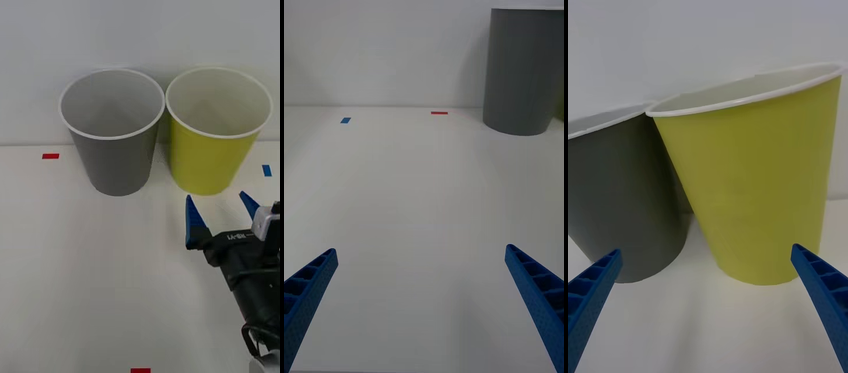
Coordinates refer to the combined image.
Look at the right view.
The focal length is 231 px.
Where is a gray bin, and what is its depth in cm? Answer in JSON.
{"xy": [620, 198], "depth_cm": 27.5}
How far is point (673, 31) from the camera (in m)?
0.329
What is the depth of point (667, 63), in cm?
35.2
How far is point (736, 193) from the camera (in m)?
0.215
